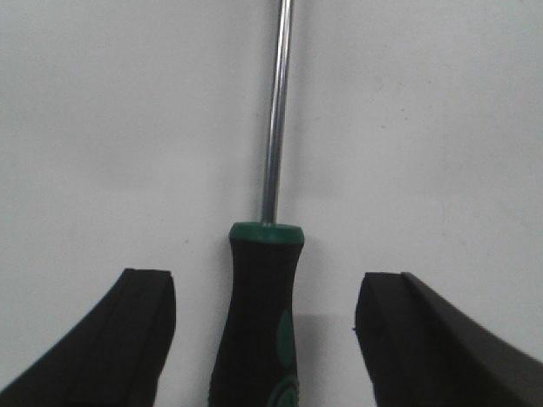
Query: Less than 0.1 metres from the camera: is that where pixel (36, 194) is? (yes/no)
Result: No
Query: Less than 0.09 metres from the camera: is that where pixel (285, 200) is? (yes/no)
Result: No
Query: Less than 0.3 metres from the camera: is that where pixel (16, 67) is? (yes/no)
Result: Yes
